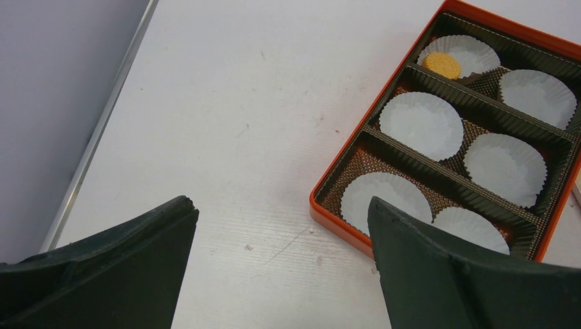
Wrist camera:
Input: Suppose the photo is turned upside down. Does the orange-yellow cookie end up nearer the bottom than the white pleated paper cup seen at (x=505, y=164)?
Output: yes
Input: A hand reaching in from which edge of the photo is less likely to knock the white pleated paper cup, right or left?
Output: left
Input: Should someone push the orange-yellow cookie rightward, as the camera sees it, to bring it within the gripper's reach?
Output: no
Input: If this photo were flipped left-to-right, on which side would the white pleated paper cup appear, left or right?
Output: left
